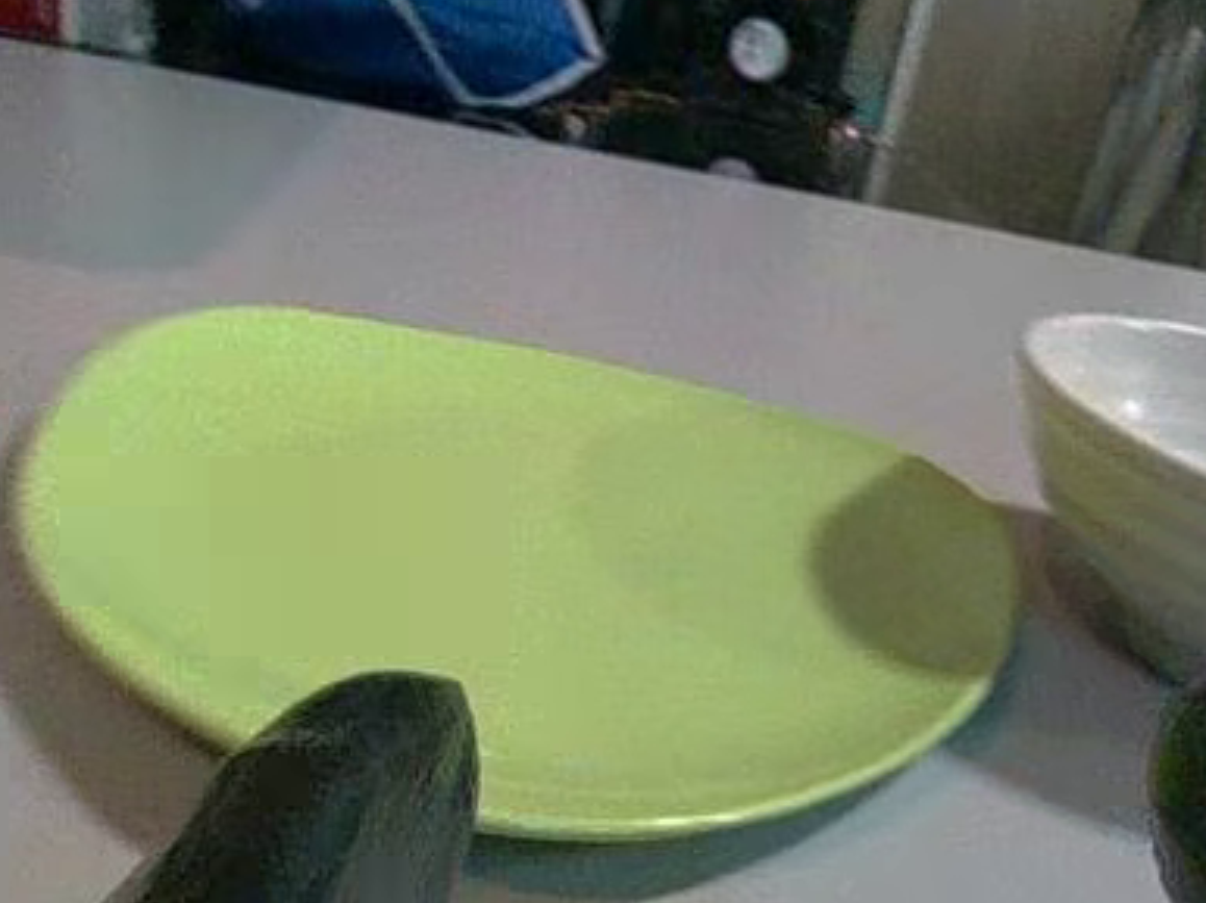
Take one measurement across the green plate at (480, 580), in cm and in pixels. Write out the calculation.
Actual span ~ 19.9 cm
Endpoints: (21, 472), (979, 699)
Span in the image = sqrt((979 - 21)**2 + (699 - 472)**2) = 985 px
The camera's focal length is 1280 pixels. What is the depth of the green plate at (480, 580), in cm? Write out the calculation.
Depth = focal length * actual span / span in the image = 1280 * 19.9 / 985 = 25.9 cm
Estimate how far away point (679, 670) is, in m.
0.259
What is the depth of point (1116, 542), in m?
0.281
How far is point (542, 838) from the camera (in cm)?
19.4
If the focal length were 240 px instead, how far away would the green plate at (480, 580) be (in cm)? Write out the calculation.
Depth = focal length * actual span / span in the image = 240 * 19.9 / 985 = 4.8 cm
